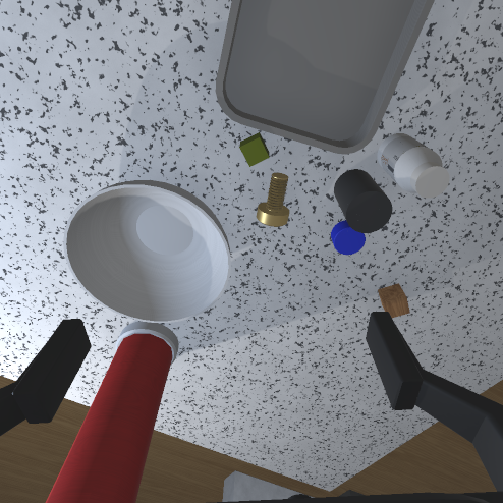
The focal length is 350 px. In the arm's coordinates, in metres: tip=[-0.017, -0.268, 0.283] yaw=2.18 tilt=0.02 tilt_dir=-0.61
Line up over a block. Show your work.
Block: pixel (255, 150)
Where the gripper would land: (250, 136)
Offset right in the picture ~ 0.005 m
Offset up in the picture ~ -0.009 m
Picture right, in the arm's axes = (cos(yaw), sin(yaw)) = (cos(2.18), sin(2.18)) = (-0.572, 0.820)
Picture up, in the arm's axes = (-sin(yaw), cos(yaw)) = (-0.820, -0.572)
Move = offset right * picture right + offset up * picture up = 0.005 * (-0.572, 0.820) + (-0.009) * (-0.820, -0.572) = (0.005, 0.009) m
Target = tip + move = (-0.017, -0.268) + (0.005, 0.009) = (-0.012, -0.259) m
Length of the move = sqrt(0.005**2 + 0.009**2) = 0.010 m
Lined up before moving (within 0.02 m)? 0.010 < 0.02, so yes
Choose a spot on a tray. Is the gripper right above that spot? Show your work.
Tray: pixel (322, 47)
Where the gripper would land: (250, 136)
Offset right in the picture ~ 0.072 m
Offset up in the picture ~ 0.084 m
Picture right, in the arm's axes = (cos(yaw), sin(yaw)) = (cos(2.18), sin(2.18)) = (-0.572, 0.820)
Picture up, in the arm's axes = (-sin(yaw), cos(yaw)) = (-0.820, -0.572)
Move = offset right * picture right + offset up * picture up = 0.072 * (-0.572, 0.820) + 0.084 * (-0.820, -0.572) = (-0.110, 0.011) m
Target = tip + move = (-0.017, -0.268) + (-0.110, 0.011) = (-0.127, -0.257) m
Length of the move = sqrt((-0.110)**2 + 0.011**2) = 0.111 m
Lined up (within 0.02 m)? 0.111 >= 0.02, so no
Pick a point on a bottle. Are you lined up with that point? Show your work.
Bottle: pixel (412, 165)
Where the gripper would land: (250, 136)
Offset right in the picture ~ 0.152 m
Offset up in the picture ~ -0.009 m
Picture right, in the arm's axes = (cos(yaw), sin(yaw)) = (cos(2.18), sin(2.18)) = (-0.572, 0.820)
Picture up, in the arm's axes = (-sin(yaw), cos(yaw)) = (-0.820, -0.572)
Move = offset right * picture right + offset up * picture up = 0.152 * (-0.572, 0.820) + (-0.009) * (-0.820, -0.572) = (-0.080, 0.130) m
Target = tip + move = (-0.017, -0.268) + (-0.080, 0.130) = (-0.097, -0.138) m
Length of the move = sqrt((-0.080)**2 + 0.130**2) = 0.153 m
Lined up (within 0.02 m)? 0.153 >= 0.02, so no
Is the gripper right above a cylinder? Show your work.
Cylinder: pixel (362, 202)
Where the gripper would land: (250, 136)
Offset right in the picture ~ 0.113 m
Offset up in the picture ~ -0.050 m
Picture right, in the arm's axes = (cos(yaw), sin(yaw)) = (cos(2.18), sin(2.18)) = (-0.572, 0.820)
Picture up, in the arm's axes = (-sin(yaw), cos(yaw)) = (-0.820, -0.572)
Move = offset right * picture right + offset up * picture up = 0.113 * (-0.572, 0.820) + (-0.050) * (-0.820, -0.572) = (-0.024, 0.121) m
Target = tip + move = (-0.017, -0.268) + (-0.024, 0.121) = (-0.041, -0.147) m
Length of the move = sqrt((-0.024)**2 + 0.121**2) = 0.123 m
Lined up (within 0.02 m)? 0.123 >= 0.02, so no
